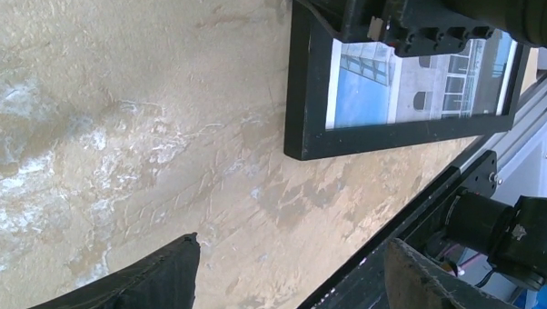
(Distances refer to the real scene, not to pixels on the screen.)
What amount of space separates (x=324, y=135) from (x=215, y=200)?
0.087 m

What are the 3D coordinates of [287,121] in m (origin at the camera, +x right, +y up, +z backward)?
(0.010, 0.022, -0.270)

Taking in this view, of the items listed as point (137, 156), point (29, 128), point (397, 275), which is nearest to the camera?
point (397, 275)

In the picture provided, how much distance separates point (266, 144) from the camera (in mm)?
271

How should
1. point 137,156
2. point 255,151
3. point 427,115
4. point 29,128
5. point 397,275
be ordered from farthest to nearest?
point 427,115
point 255,151
point 137,156
point 29,128
point 397,275

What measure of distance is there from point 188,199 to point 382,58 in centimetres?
17.8

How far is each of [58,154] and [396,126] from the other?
0.244m

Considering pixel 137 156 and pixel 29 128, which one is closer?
pixel 29 128

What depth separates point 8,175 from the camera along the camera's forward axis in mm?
190

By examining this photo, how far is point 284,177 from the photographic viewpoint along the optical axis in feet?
0.940

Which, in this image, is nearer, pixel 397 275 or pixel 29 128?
pixel 397 275

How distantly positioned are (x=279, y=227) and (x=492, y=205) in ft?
0.849

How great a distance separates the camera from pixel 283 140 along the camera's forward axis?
0.277 m

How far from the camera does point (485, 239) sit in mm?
391

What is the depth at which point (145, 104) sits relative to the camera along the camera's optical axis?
218 mm

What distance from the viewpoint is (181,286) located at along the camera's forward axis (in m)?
0.126

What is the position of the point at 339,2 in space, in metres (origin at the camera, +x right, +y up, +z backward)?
(0.033, 0.075, -0.195)

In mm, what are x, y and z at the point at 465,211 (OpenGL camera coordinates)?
(216, -63, -414)

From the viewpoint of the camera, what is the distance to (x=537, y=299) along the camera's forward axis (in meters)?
0.740

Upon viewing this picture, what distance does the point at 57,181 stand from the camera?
7.98 inches

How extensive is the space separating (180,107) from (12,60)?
0.255 feet

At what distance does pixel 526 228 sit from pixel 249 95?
11.80 inches

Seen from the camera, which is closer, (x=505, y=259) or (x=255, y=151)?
(x=255, y=151)
